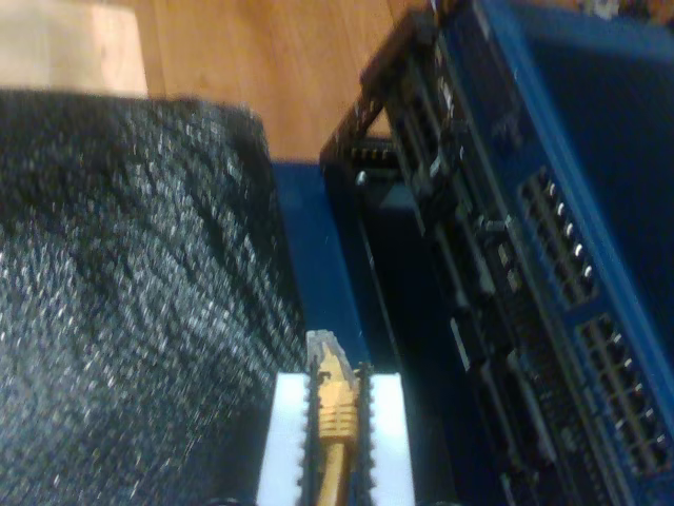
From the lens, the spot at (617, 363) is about 0.364 m away.
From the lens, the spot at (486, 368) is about 0.441 m away.
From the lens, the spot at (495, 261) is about 0.431 m away.
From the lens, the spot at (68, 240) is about 0.465 m away.
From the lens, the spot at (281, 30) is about 1.526 m away.
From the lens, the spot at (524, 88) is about 0.419 m away.
